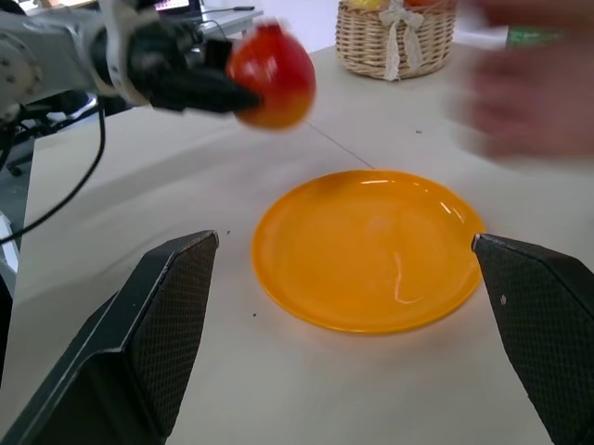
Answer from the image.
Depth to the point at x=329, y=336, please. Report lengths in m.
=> The camera is 0.263 metres from the point at x=329, y=336.
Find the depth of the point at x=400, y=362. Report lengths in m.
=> Around 0.241 metres.
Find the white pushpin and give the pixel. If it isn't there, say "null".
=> null
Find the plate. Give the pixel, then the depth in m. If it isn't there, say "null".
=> x=371, y=249, 0.322 metres
